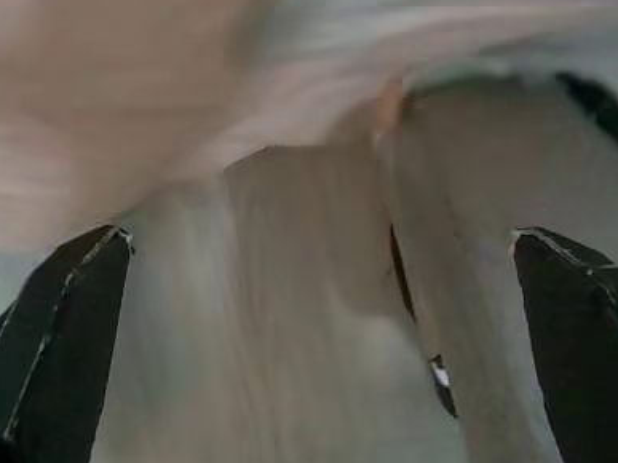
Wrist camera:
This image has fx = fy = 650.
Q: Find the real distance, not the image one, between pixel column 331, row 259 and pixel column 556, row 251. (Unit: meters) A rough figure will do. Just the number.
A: 0.47
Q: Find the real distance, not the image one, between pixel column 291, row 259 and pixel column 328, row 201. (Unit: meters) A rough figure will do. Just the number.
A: 0.06
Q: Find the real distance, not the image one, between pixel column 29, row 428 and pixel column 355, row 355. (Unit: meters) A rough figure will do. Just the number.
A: 0.52
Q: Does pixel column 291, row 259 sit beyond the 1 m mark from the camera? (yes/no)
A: No
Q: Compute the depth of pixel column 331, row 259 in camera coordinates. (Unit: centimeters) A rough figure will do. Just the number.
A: 56
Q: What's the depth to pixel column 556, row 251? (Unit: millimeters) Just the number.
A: 98
